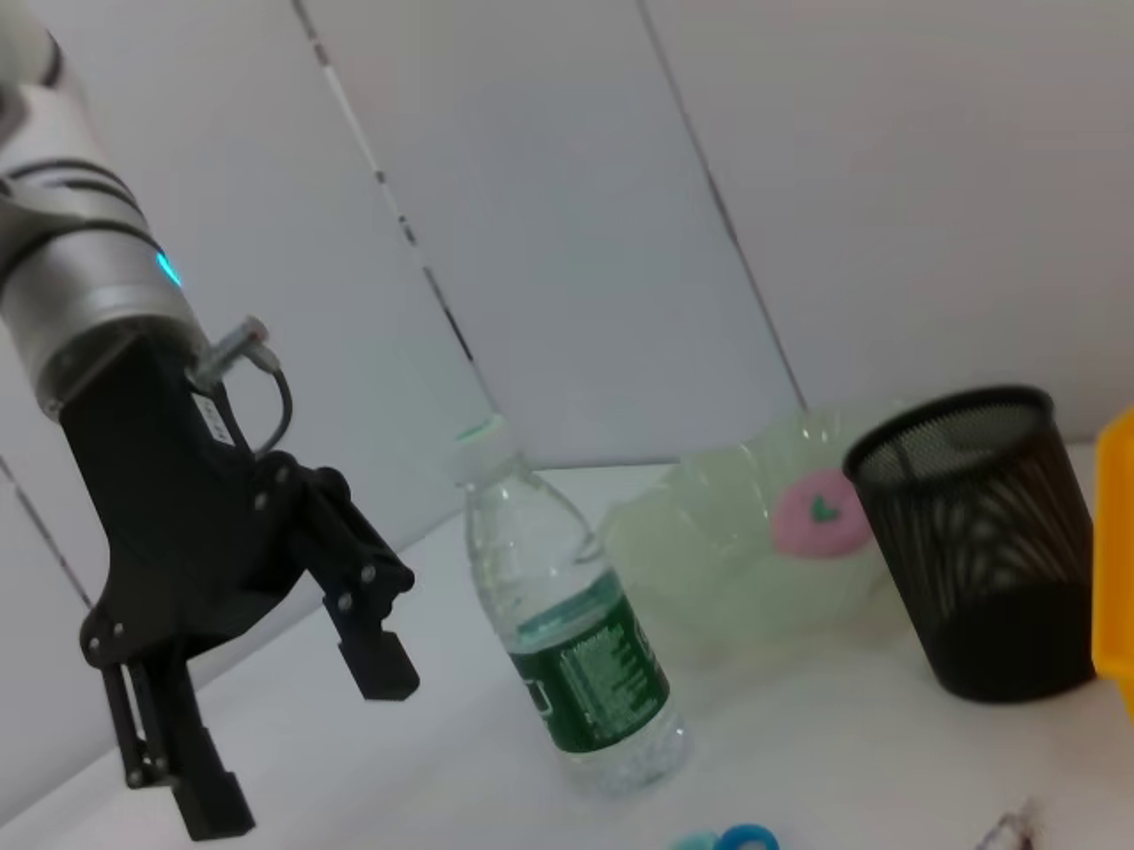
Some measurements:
What's the depth to the pink peach in cm? Leave out the unit.
Answer: 56.7
What's the depth to the pale green fruit plate in cm? Leave out the unit.
Answer: 65.4
What's the depth to the bottle in cm? Leave out the unit.
Answer: 45.7
I'd like to know the width of the bottle. I need it in cm. Leave out the unit.
Answer: 5.9
Measure the bottle for me, longest side. I need it in cm. Leave out the unit.
Answer: 17.4
